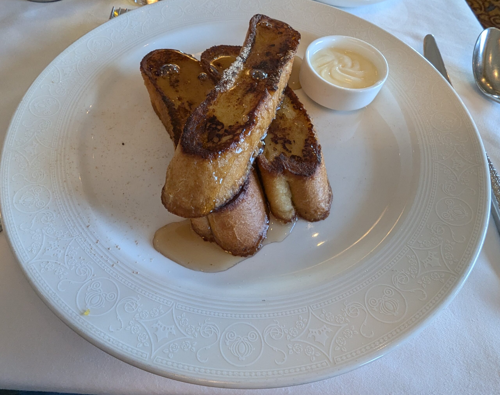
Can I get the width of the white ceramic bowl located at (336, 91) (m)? Approx. 0.061 m.
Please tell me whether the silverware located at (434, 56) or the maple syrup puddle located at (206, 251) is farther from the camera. The silverware.
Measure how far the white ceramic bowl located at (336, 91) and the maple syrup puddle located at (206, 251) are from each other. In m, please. Approx. 0.137 m.
